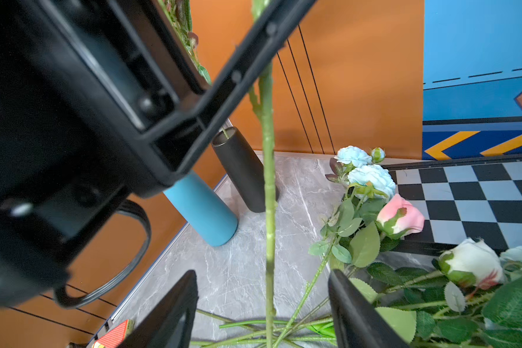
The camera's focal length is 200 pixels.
The black tube vase at pixel (x=246, y=169): how far in front of the fingers, along the direction the hand points? Tell me briefly.
339 millimetres.
Which way, and how far, should the hand shift sideways to be centered on the black tube vase at pixel (x=246, y=169)? Reply in plain English.
Roughly 40 millimetres left for the black tube vase at pixel (x=246, y=169).
